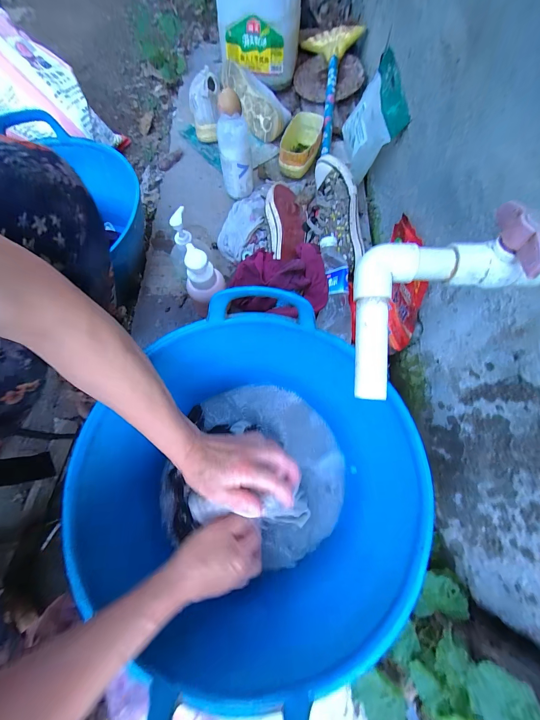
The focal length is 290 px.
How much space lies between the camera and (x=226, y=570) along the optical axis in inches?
11.91

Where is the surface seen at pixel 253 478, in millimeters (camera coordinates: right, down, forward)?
(-19, 131, 321)

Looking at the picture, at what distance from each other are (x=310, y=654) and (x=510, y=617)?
210 mm

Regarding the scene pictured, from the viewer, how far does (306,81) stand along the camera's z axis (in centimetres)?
80.8

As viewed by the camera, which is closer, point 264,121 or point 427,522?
point 427,522

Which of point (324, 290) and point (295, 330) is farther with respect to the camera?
point (324, 290)

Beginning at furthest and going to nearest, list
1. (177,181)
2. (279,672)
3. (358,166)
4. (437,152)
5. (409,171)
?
1. (177,181)
2. (358,166)
3. (409,171)
4. (437,152)
5. (279,672)

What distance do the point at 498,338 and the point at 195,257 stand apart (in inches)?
16.18

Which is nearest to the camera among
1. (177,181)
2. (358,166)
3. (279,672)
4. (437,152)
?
(279,672)

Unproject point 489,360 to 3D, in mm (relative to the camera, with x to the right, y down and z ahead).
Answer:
(248, 0, 327)

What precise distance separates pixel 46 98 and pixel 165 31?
695 mm

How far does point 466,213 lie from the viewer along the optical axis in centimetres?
37.8

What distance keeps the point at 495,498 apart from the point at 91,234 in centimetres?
51.3

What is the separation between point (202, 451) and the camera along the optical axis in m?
0.322

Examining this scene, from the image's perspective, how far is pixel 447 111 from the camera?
1.410 ft

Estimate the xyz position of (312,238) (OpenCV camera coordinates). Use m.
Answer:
(0.091, -0.258, 0.615)

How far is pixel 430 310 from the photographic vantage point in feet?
1.494

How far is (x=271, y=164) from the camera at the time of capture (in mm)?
737

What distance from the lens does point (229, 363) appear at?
1.500 feet

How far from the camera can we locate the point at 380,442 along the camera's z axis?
397mm

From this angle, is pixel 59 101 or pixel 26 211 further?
pixel 59 101

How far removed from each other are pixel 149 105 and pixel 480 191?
1.039 metres

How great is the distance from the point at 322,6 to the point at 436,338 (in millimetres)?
1380
